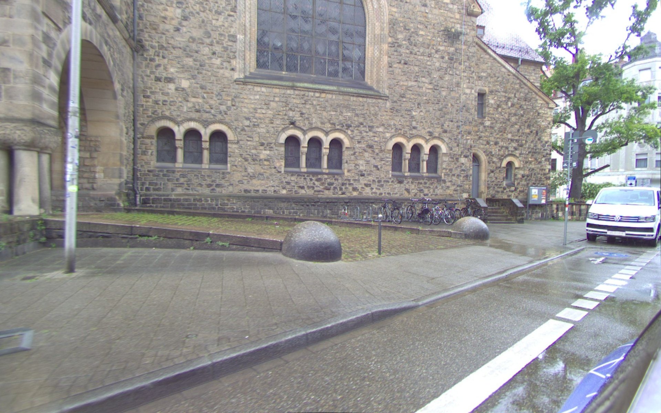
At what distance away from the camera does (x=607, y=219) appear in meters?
11.5

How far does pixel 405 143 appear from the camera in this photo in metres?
16.9

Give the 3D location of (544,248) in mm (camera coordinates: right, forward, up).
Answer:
(6287, 9846, -1269)

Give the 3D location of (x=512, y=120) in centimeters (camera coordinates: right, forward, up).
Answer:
(1081, 1987, 461)

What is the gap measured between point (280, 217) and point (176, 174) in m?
4.92

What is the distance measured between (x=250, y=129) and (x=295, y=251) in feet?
30.5

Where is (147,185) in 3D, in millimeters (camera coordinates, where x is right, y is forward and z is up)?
(-7206, 13780, 660)

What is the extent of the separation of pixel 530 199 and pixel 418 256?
15602 mm

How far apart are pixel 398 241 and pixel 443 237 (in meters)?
2.24

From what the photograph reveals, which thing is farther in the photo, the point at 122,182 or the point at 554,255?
the point at 122,182

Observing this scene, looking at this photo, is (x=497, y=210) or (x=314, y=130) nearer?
(x=314, y=130)

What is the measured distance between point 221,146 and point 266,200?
9.87 feet

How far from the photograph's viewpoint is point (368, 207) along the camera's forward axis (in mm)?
16054

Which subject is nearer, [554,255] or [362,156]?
[554,255]

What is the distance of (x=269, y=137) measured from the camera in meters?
15.1

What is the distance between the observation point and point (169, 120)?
45.7 feet

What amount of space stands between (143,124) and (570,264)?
1478cm

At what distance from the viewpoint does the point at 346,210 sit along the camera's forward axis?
1526cm

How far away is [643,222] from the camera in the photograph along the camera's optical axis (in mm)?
10827

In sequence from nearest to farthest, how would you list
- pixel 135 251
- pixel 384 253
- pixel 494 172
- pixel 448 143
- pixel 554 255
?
pixel 135 251
pixel 384 253
pixel 554 255
pixel 448 143
pixel 494 172

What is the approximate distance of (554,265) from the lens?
7646mm

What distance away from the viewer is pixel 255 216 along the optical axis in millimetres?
12758

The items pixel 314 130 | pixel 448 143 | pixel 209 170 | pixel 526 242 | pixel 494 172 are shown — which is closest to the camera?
pixel 526 242
